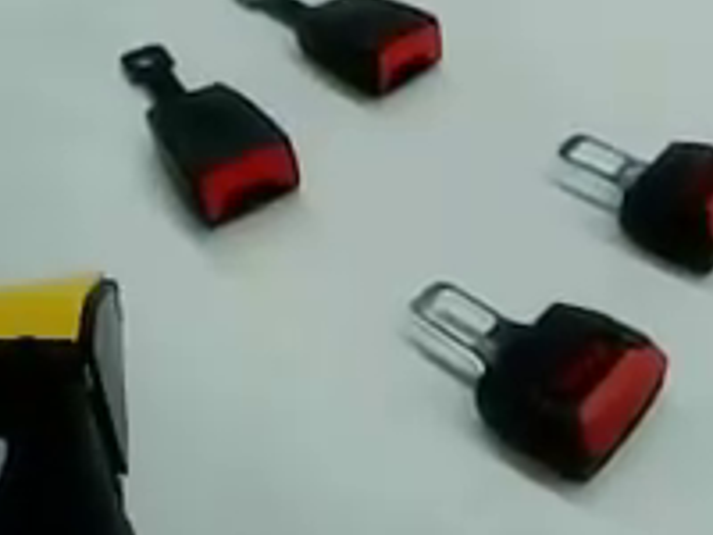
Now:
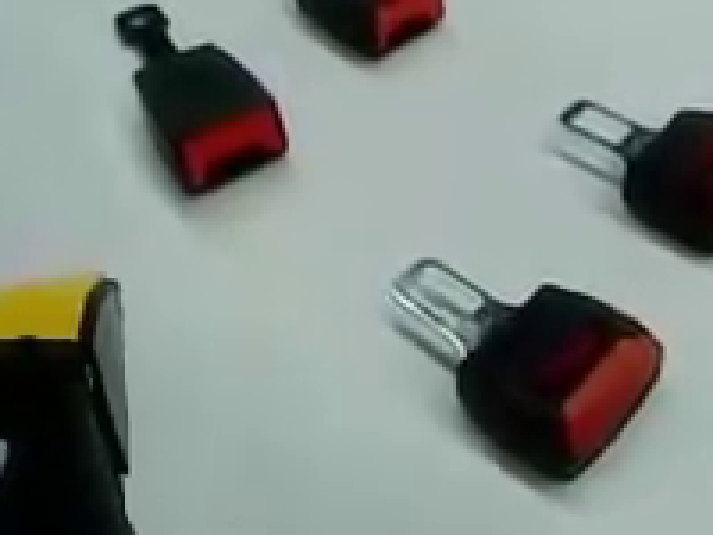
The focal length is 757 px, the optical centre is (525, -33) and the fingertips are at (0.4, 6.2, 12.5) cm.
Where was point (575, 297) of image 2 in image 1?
[584, 313]
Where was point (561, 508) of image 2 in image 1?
[574, 510]
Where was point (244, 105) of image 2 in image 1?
[256, 141]
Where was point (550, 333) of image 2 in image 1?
[563, 346]
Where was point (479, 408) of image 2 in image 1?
[496, 417]
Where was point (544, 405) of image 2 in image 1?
[561, 408]
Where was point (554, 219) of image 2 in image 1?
[555, 244]
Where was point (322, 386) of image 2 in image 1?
[344, 404]
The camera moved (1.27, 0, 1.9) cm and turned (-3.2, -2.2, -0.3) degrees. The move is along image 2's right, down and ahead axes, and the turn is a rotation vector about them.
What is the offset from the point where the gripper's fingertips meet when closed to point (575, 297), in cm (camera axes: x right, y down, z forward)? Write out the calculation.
Match in image 1: (584, 313)
Lens distortion: large, but it has little effect on this depth
Corrected for the turn = (584, 313) rotated by (3.2, 2.2, 0.3) degrees = (610, 265)
Shift in x = 610 − 575 = 35 px
Pixels from centre = 610 − 525 = 85 px
Depth = (focal length × move right − pixels from centre × move ahead) / shift = (757 × 1.27 − 85 × 1.9) / 35 = (961.39 − 161.5) / 35 = 799.89 / 35 = 22.9 cm
Right of the camera ≈ 1.6 cm
Down from the camera ≈ 10.7 cm
Offset = (right, down, depth) − fingertips = (1.6, 10.7, 22.9) − (0.4, 6.2, 12.5) = (1.2, 4.5, 10.4) cm
Would the fingertips close on that exact spot? no
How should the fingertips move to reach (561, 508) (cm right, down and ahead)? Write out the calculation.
Match in image 1: (574, 510)
Lens distortion: too large to triangulate
Depth ≈ 17.7 cm
Right of the camera ≈ 1.0 cm
Down from the camera ≈ 15.6 cm
Offset = (right, down, depth) − fingertips = (1.0, 15.6, 17.7) − (0.4, 6.2, 12.5) = (0.6, 9.4, 5.2) cm
Would the fingertips close on that exact spot? no
